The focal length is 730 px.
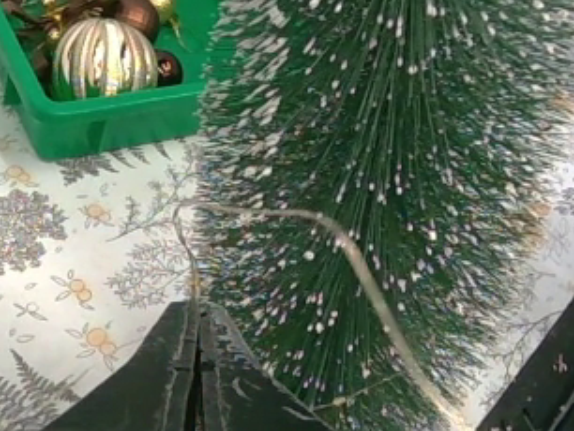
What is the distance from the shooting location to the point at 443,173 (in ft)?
0.60

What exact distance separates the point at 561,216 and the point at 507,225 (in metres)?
0.50

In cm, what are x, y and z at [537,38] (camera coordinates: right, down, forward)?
(5.4, -3.8, 16.5)

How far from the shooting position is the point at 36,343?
404 mm

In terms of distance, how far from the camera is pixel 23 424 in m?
0.37

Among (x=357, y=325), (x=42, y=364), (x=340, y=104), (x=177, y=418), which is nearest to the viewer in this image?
(x=177, y=418)

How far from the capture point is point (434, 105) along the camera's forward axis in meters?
0.17

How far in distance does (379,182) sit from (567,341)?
0.46 meters

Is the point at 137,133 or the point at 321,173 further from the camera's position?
the point at 137,133

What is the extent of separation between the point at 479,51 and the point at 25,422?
1.024ft

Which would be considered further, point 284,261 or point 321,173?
point 284,261

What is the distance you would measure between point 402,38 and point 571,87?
42mm

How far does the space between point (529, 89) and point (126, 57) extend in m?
0.35

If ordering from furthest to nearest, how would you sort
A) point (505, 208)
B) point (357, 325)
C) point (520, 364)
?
point (520, 364) > point (357, 325) > point (505, 208)

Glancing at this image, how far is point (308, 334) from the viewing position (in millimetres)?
222

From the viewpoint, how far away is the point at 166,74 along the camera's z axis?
53.8 centimetres

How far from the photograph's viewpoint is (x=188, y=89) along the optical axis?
493 millimetres

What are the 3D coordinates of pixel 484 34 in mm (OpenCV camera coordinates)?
(42, -39, 162)

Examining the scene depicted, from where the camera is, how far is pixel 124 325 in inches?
17.04

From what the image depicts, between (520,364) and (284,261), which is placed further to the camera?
(520,364)

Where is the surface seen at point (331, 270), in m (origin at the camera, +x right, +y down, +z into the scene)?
(0.012, 0.015, 0.203)

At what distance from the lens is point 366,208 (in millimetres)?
188

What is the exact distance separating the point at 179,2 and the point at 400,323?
50.5 cm
